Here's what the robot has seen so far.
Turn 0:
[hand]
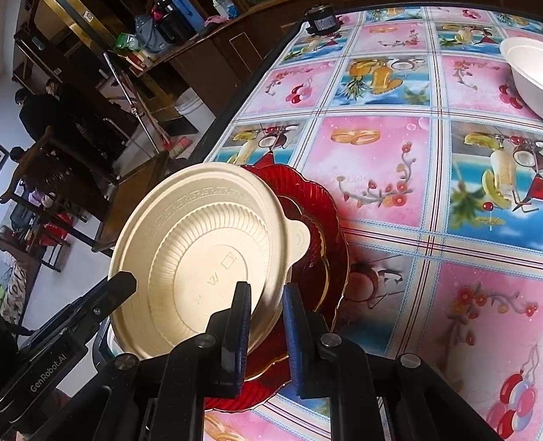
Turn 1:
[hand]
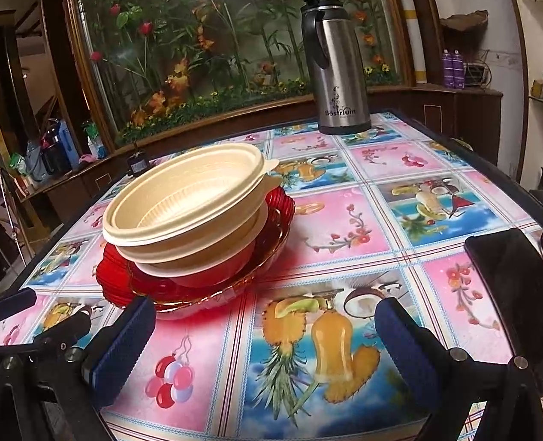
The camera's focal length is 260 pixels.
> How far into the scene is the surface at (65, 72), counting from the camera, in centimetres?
Approx. 111.9 cm
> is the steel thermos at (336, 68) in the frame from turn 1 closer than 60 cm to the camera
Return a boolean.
True
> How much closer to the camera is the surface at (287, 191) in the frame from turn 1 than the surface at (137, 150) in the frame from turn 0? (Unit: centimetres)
222.7 cm
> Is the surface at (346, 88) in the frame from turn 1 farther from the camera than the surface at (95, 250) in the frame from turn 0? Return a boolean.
False
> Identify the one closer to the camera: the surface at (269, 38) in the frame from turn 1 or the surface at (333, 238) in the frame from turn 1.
The surface at (333, 238) in the frame from turn 1
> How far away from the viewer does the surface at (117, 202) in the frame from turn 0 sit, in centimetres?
Approx. 109.6 cm
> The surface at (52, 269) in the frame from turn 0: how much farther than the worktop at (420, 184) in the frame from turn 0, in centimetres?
Approx. 218.1 cm
